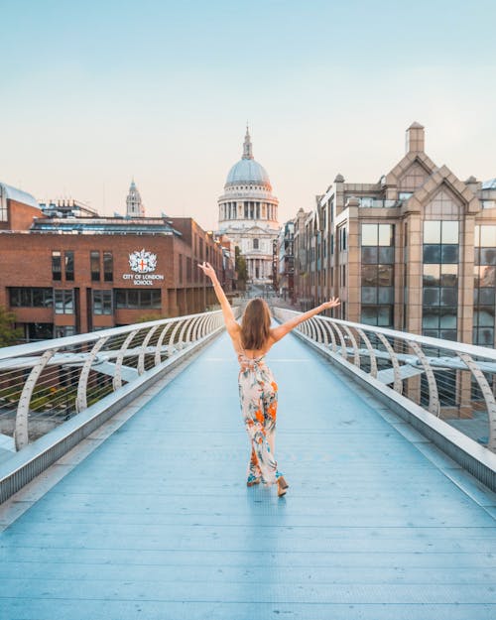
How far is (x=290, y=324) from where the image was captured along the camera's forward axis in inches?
159

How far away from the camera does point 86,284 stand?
4234cm

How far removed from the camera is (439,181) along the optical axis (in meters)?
28.4

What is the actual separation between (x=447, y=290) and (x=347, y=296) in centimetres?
589

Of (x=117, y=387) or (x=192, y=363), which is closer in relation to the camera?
(x=117, y=387)

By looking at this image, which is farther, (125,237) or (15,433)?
(125,237)

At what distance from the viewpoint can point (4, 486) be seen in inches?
147

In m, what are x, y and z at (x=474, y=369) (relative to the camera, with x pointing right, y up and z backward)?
(2.04, -0.54, -4.38)

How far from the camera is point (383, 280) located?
3028 cm

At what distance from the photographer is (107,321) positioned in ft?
141

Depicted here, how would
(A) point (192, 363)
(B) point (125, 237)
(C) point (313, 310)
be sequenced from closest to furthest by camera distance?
(C) point (313, 310)
(A) point (192, 363)
(B) point (125, 237)

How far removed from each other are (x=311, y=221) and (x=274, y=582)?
46622 millimetres

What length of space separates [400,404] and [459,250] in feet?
83.5

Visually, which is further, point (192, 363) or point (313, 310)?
point (192, 363)

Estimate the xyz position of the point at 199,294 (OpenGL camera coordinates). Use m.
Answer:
(-6.13, 2.02, -62.06)

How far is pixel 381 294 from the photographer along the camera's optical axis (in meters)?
30.3

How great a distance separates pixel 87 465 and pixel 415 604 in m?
3.08

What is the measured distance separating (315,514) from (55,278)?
42996 millimetres

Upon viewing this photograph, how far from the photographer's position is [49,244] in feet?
139

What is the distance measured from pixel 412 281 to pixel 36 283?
104 ft

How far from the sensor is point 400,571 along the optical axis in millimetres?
2941

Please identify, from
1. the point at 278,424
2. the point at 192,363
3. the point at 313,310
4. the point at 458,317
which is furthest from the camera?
the point at 458,317

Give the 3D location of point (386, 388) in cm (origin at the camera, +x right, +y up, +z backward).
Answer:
(210, -119, -739)
